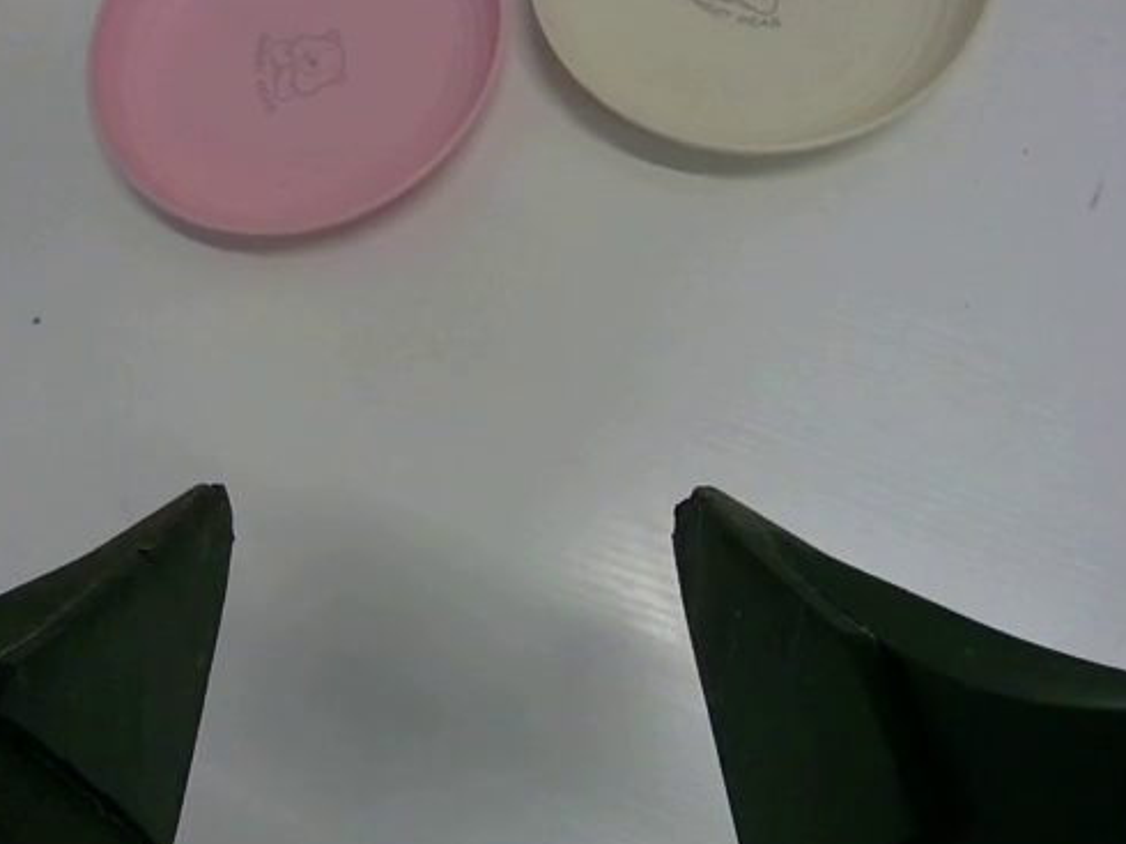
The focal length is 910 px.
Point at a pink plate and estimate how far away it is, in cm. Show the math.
Pixel: (295, 42)
Edges: (93, 48), (502, 48)
Size in pixels = 502 - 93 = 409 px
True size ≈ 19.7 cm
Distance from the camera = focal length × true size / size in pixels = 910 × 19.7 / 409 = 43.8 cm
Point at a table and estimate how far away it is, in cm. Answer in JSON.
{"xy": [1003, 341], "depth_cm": 35.4}
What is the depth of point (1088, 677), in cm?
7.2
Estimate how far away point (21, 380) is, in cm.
40.9
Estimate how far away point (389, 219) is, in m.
0.406
